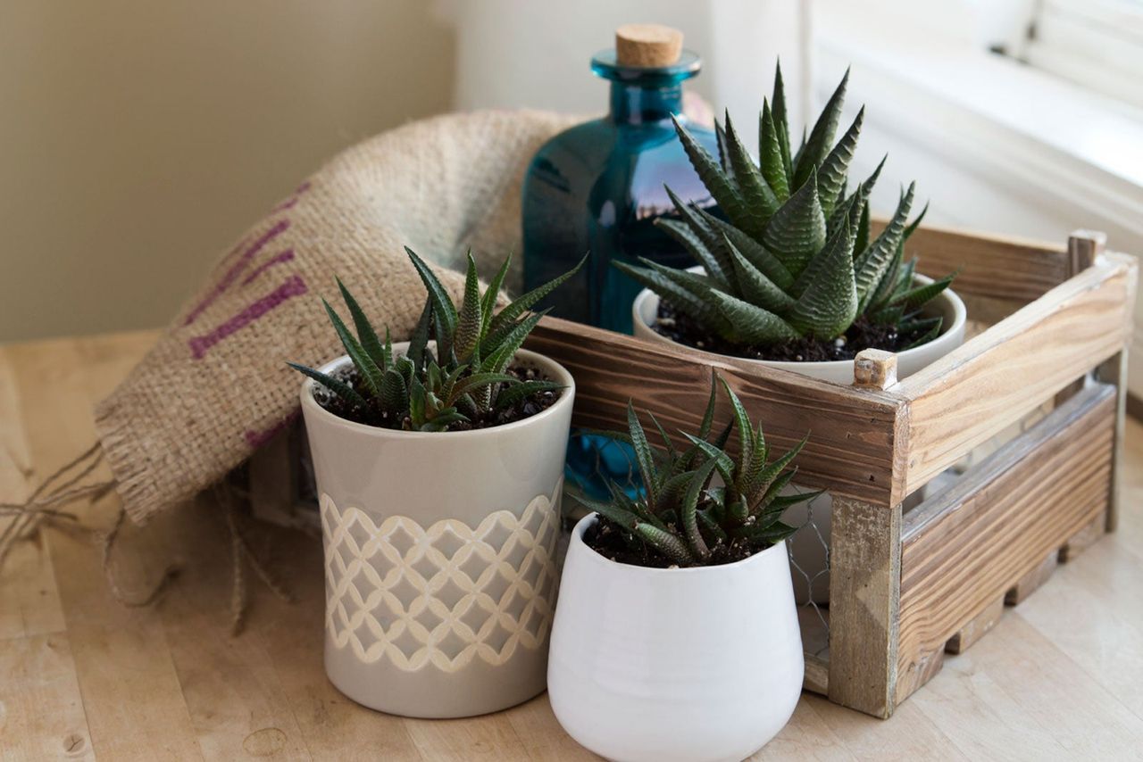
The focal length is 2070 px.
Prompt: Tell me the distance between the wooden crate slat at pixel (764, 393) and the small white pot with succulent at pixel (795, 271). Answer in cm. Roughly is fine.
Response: approx. 7 centimetres

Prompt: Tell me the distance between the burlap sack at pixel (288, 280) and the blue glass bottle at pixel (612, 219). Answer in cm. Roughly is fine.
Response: approx. 16 centimetres

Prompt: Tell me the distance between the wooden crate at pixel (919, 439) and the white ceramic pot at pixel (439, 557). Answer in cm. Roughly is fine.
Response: approx. 20 centimetres

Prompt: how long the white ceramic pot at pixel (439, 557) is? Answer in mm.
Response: approx. 151 millimetres

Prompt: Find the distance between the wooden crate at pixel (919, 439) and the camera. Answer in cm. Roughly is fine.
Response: approx. 83 centimetres

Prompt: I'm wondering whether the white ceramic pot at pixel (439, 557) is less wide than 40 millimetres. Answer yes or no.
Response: no

